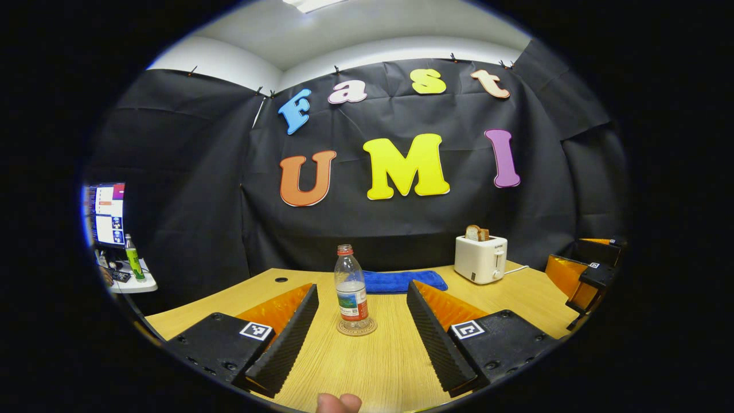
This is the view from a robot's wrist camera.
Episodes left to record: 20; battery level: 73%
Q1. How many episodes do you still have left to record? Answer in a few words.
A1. 20 episodes

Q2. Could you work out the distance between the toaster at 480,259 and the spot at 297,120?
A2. 1.155 meters

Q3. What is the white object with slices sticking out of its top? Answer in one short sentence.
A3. It is a toaster with bread in it.

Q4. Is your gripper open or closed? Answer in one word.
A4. Open

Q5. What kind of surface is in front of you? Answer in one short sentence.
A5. It is a light wooden tabletop.

